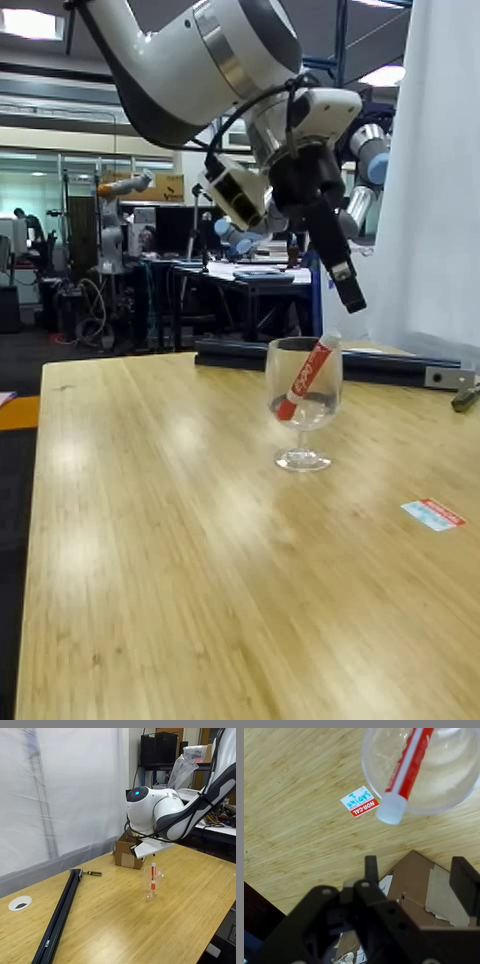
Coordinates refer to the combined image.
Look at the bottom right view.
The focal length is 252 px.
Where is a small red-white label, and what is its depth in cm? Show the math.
Position in the image: (359, 801)
Edge pixels: (353, 791), (365, 812)
Span in the image = sqrt((365 - 353)^2 + (812 - 791)^2) = 24 px
Physical span: about 3.8 cm
Distance = focal length * physical span / span in the image = 252 * 3.8 / 24 = 39.9 cm
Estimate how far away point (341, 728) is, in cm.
30.5
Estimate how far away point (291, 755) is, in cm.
35.3
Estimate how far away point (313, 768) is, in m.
0.356
